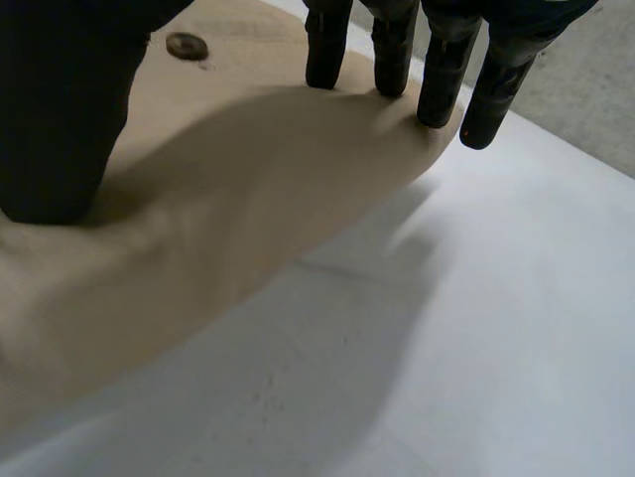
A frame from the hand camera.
<question>Depth to the spot at pixel (181, 421), please. Use cm. Round it.</question>
<answer>10 cm.</answer>
<question>Depth to the spot at pixel (170, 398), please. Use cm. Round it.</question>
<answer>11 cm.</answer>
<question>Depth to the spot at pixel (148, 383), please. Use cm. Round it.</question>
<answer>11 cm.</answer>
<question>Depth to the spot at pixel (201, 344), please. Use cm. Round it.</question>
<answer>12 cm.</answer>
<question>Depth to the spot at pixel (133, 426), please. Use cm. Round it.</question>
<answer>10 cm.</answer>
